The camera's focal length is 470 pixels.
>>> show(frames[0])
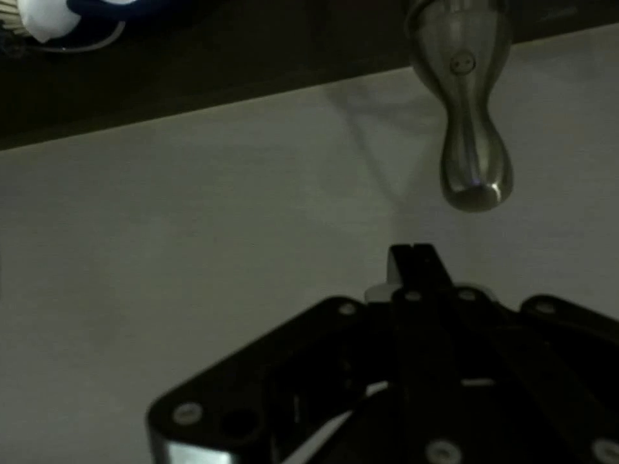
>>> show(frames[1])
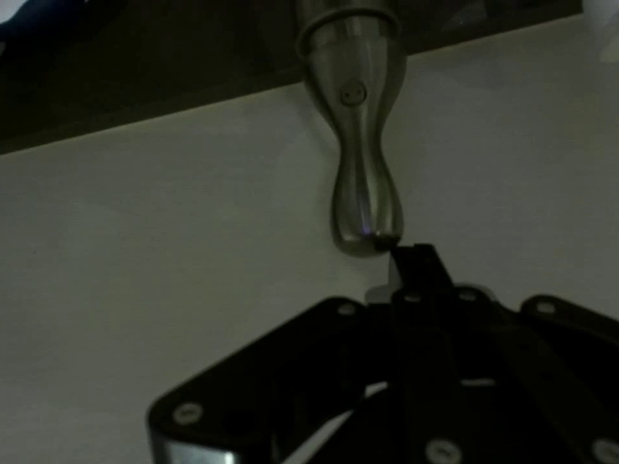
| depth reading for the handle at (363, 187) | 0.176m |
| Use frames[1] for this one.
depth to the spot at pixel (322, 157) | 0.330m |
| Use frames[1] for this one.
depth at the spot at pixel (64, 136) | 0.380m |
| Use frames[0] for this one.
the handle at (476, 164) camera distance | 0.176m |
